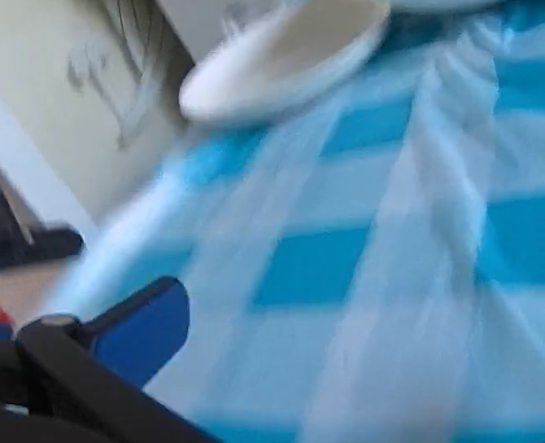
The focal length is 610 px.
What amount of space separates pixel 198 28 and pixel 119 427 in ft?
1.973

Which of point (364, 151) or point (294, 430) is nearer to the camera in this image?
point (294, 430)

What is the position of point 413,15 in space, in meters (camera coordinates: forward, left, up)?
(0.400, -0.097, 0.144)

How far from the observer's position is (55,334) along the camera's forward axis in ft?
0.300

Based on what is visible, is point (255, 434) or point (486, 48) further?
point (486, 48)

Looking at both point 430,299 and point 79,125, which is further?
point 79,125

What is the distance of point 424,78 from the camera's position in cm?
31.5

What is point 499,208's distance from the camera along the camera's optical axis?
208mm

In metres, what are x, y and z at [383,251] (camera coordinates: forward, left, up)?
(0.224, -0.041, -0.011)

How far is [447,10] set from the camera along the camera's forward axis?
37.1 cm

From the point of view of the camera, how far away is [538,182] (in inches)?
8.13

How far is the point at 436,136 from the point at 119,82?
53.3 centimetres

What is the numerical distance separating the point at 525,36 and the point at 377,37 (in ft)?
0.345

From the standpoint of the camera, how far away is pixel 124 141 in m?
0.713

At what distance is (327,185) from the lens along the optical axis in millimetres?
282

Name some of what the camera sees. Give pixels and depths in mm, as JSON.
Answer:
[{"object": "blue checked table", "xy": [449, 157], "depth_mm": 249}]

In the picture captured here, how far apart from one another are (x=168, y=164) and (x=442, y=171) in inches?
8.72

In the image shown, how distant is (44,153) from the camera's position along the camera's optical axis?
0.628 m
